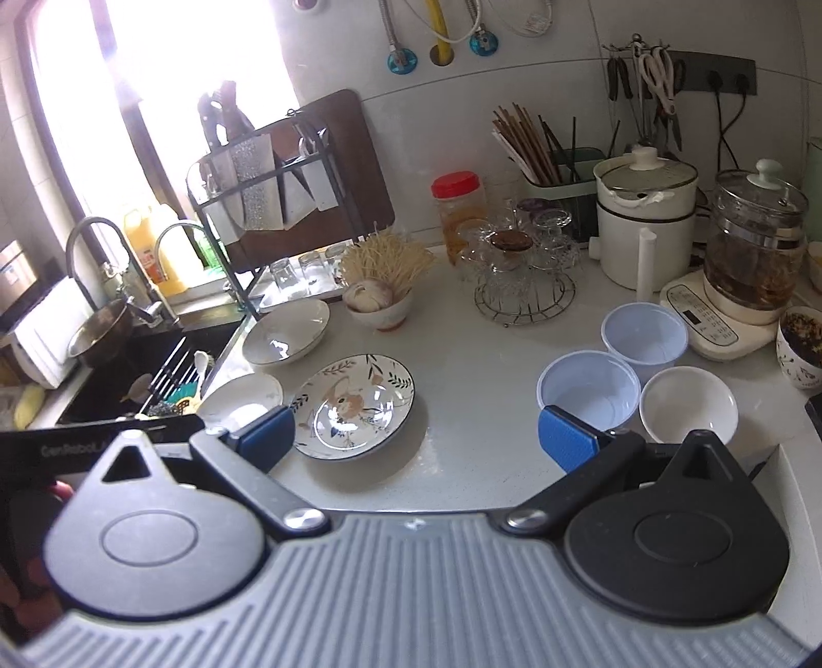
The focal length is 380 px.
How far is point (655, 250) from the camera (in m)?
0.477
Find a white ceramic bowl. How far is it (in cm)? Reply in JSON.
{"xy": [680, 400], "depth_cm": 36.0}
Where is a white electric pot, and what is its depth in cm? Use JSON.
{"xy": [649, 191], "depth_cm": 43.8}
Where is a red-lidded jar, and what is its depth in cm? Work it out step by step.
Pixel: (458, 193)
Endpoints: (441, 221), (487, 210)
Apparent size = sqrt((487 - 441)**2 + (221 - 210)**2) = 47 px
Actual size ~ 9.1 cm
Depth = focal length * actual size / apparent size = 380 * 9.1 / 47 = 73.6 cm
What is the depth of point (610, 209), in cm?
50.9
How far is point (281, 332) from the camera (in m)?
0.727
